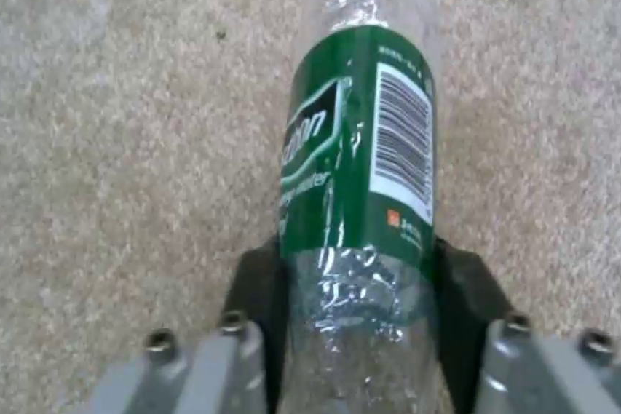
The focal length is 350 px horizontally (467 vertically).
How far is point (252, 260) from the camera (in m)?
0.104
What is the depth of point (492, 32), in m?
0.189
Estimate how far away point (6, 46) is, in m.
0.162
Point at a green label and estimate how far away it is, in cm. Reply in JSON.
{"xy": [359, 149], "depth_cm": 10.2}
